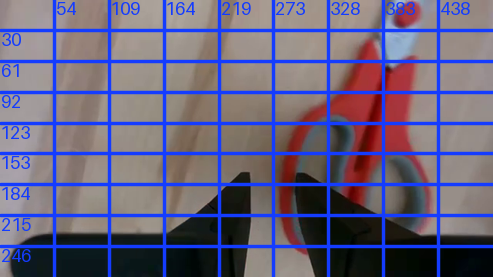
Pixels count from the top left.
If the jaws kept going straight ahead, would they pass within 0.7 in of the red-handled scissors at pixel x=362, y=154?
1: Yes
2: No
2

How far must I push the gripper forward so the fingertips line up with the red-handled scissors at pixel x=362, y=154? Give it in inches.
0.4 in

